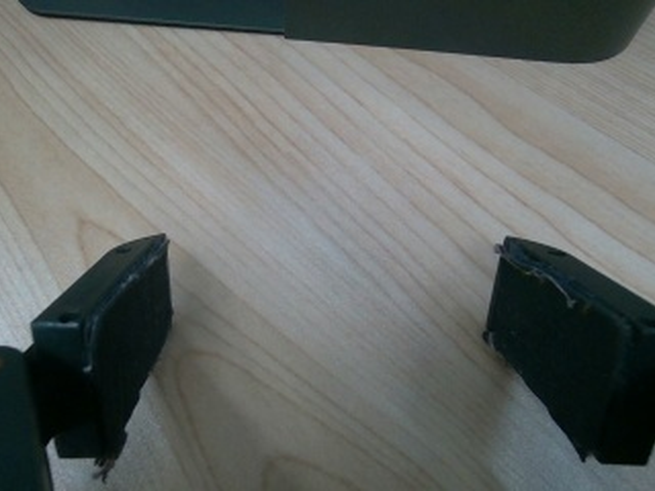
[request] What's the range from the camera to the surface at (363, 25)?
[reply] Seen from the camera, the surface at (363, 25) lies at a depth of 14.7 cm.
[request] camera distance: the surface at (273, 86) less than the surface at (482, 232)? (yes/no)
[reply] no
[request] Depth to the surface at (117, 197), please.
[reply] Looking through the camera, the surface at (117, 197) is about 11.6 cm away.
[request] Of the surface at (543, 395) and the surface at (193, 172), which lies nearer to the camera?
[reply] Measured from the camera, the closer of the surface at (543, 395) and the surface at (193, 172) is the surface at (543, 395).
